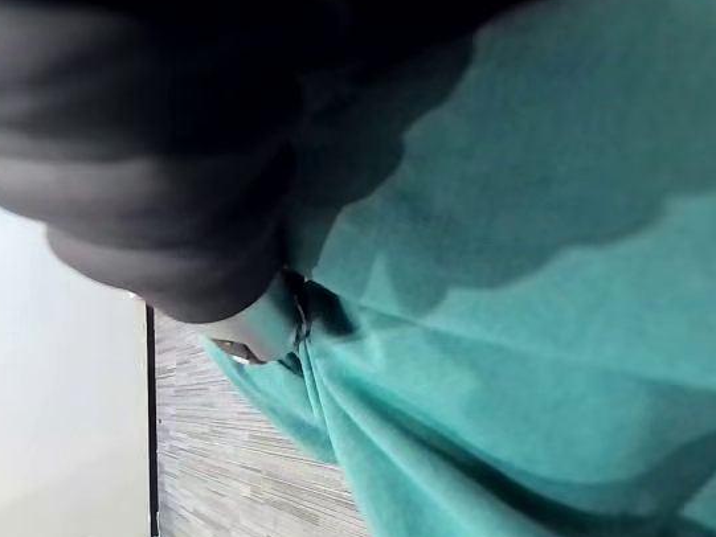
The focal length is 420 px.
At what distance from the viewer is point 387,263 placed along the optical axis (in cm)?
8.5

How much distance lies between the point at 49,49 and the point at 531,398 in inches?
3.45

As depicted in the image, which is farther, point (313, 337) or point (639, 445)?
point (313, 337)

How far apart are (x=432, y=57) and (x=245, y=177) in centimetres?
4.3

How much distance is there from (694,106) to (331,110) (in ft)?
0.195

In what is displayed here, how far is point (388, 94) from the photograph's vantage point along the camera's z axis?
8.6 cm

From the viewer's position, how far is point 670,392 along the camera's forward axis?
0.228ft

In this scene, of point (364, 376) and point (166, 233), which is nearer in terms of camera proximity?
point (166, 233)

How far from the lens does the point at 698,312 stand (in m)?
0.066

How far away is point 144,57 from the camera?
52mm

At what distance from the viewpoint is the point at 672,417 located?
6.9cm

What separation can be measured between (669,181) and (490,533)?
6.6 cm

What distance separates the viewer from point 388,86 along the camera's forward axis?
86mm

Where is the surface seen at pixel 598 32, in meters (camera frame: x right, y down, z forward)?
(0.039, -0.038, 0.074)

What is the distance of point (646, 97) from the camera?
71 millimetres

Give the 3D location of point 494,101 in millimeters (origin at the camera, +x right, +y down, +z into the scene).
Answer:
(24, -30, 80)

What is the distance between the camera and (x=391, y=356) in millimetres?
86

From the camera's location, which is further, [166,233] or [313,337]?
[313,337]

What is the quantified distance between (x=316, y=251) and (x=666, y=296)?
6.1 centimetres

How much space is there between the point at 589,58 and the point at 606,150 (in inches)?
0.61

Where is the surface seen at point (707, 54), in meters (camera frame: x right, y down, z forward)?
(0.051, -0.031, 0.067)
